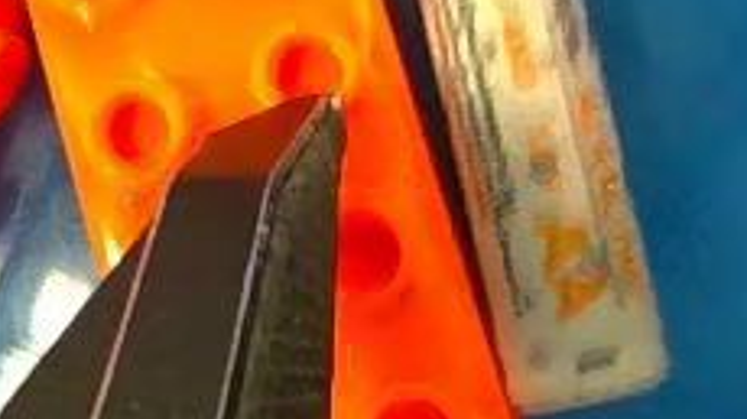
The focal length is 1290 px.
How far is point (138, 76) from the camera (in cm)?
11.6
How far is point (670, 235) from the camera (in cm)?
11.8
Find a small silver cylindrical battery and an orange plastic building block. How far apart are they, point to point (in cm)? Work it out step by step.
Small silver cylindrical battery: at (531, 112), depth: about 11.2 cm
Orange plastic building block: at (215, 34), depth: about 11.6 cm
Gap across the image: about 2.9 cm
Depth gap = 11.6 - 11.2 = 0.4 cm
Straight-line distance = sqrt(gap across the image^2 + depth gap^2) = sqrt(2.9^2 + 0.4^2) = 2.9 cm
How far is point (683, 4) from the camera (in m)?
0.122
